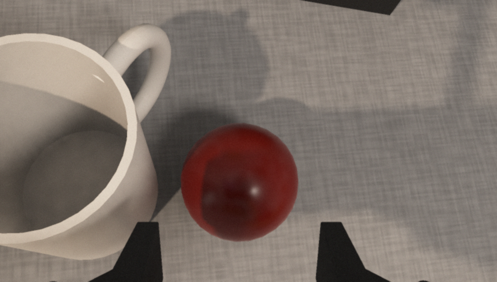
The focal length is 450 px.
**Question:** What planar nudge makes the fingers point straight at pixel (27,66)? Roughly is fine.
**Answer:** I'd say 79 mm to the left and 48 mm up.

**Question:** Sideways move to line up with the mug near (76,142), please. Roughly is fine.
**Answer:** 87 mm to the left, roughly.

**Question:** Find the gripper displacement, left-right and up-down in the camera view, that aligns it with pixel (167,112). Roughly is fine.
**Answer:** 41 mm to the left and 3 mm up should do it.

**Question:** what sideways move puts the gripper in line with pixel (75,147)? Roughly is fine.
**Answer:** 87 mm to the left or so.

**Question:** How big is the gap between the gripper tips and the ball near (239,182)? Roughly is fine.
**Answer:** Distance is 49 mm.

**Question:** With 59 mm more along my pointing direction, would I still be short of the mug near (76,142)? Answer yes or no.
**Answer:** Yes.

